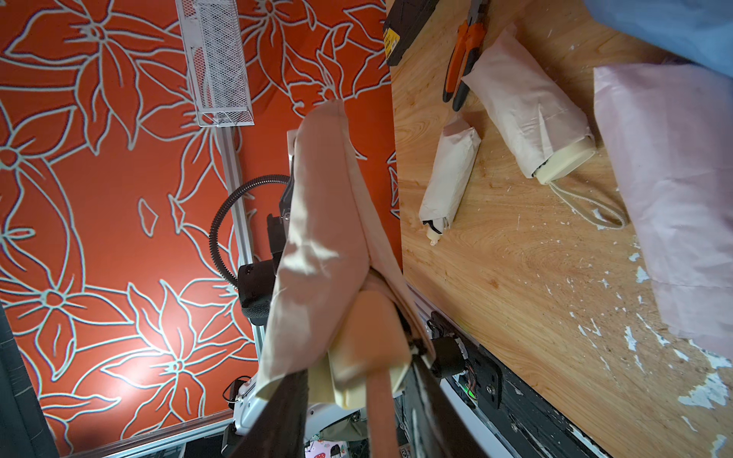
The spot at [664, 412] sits 8.7 inches from the camera.
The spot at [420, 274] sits 25.4 inches from the camera.
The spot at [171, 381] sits 26.6 inches from the camera.
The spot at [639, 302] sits 9.0 inches from the camera.
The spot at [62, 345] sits 23.6 inches from the camera.
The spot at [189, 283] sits 25.6 inches from the camera.
